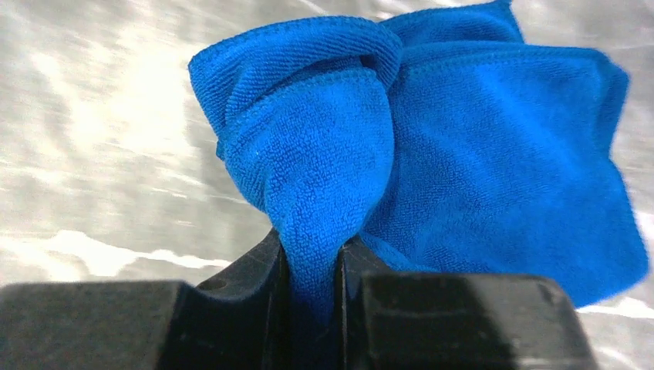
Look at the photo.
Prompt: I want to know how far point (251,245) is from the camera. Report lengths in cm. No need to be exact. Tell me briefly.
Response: The camera is separated from point (251,245) by 17cm.

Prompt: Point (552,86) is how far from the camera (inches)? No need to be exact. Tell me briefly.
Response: Point (552,86) sits 6in from the camera.

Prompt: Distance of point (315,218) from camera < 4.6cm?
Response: no

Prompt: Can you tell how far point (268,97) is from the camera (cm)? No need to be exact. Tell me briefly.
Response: Measured from the camera, point (268,97) is 11cm away.

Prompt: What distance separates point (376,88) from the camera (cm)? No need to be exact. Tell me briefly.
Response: In this image, the depth of point (376,88) is roughly 12cm.

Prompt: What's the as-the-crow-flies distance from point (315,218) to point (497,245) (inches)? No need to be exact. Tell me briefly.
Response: Measured point to point, point (315,218) and point (497,245) are 4in apart.

